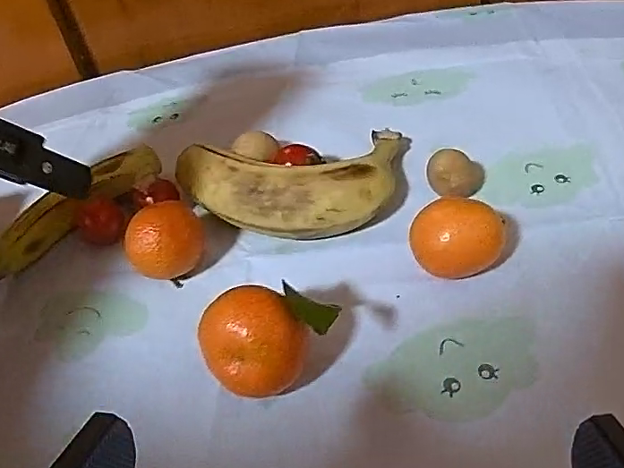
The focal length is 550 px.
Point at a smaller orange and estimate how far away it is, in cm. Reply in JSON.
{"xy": [455, 234], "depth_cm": 21.9}
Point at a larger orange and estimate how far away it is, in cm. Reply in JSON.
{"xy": [252, 336], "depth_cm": 18.7}
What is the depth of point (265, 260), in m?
0.263
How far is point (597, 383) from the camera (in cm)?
18.7
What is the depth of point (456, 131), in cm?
30.9
